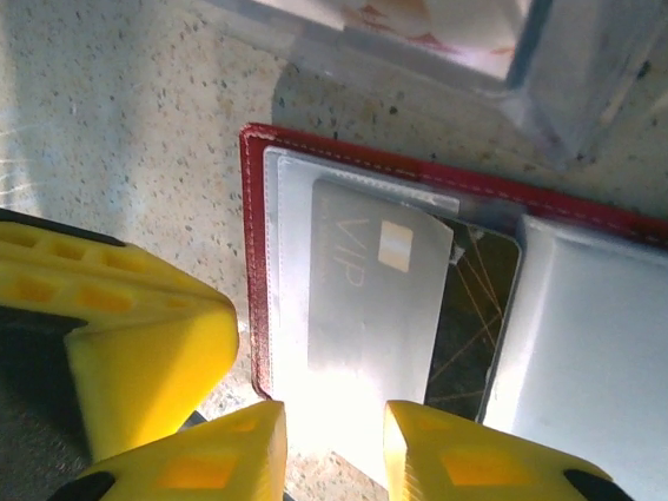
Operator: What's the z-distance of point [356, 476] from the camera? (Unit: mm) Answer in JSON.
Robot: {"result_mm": 165}
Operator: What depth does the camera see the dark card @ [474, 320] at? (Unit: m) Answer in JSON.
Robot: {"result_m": 0.099}
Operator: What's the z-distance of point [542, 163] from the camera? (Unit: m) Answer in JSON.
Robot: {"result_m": 0.089}
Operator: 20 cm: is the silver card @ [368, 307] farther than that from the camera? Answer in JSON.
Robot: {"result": false}
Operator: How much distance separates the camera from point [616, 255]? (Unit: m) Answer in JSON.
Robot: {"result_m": 0.077}
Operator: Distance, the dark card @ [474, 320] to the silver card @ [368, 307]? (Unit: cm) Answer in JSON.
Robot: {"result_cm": 2.9}
